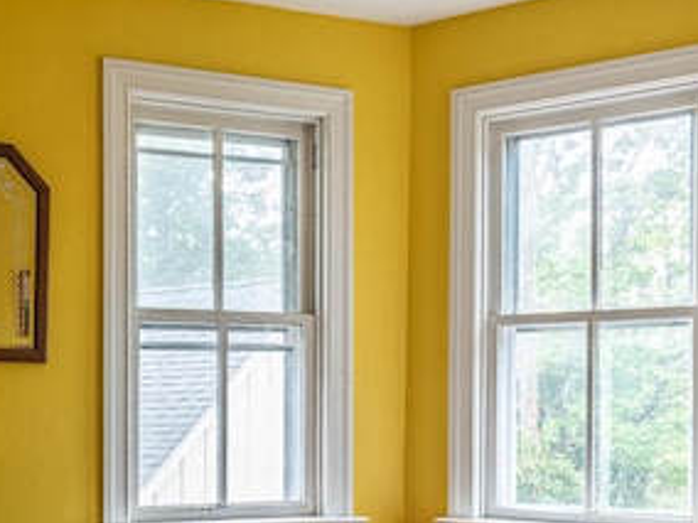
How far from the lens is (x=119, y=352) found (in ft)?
11.8

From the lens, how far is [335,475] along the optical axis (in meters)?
3.96

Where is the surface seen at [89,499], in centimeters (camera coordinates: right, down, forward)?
(-88, 81, 351)

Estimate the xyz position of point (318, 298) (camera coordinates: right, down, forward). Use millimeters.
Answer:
(-119, 140, 4024)

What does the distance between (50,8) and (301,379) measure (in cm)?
161

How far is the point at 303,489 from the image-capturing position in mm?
3967

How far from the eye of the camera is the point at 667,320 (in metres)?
3.75

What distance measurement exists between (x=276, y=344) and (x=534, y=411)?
37.9 inches

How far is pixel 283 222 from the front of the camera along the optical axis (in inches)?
159

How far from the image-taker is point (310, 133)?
4111 mm

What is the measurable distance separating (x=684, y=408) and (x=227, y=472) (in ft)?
5.15

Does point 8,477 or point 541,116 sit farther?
point 541,116

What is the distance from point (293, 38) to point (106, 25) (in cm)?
72

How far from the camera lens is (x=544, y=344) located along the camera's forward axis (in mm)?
3970

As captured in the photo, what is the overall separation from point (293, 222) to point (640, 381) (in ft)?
4.41

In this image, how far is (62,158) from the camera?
356 centimetres

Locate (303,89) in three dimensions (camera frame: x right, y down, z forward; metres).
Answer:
(-0.18, -0.63, 4.00)

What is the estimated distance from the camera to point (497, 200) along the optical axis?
4.09 metres

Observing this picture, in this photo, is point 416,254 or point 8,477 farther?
point 416,254

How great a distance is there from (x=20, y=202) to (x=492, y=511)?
204 centimetres
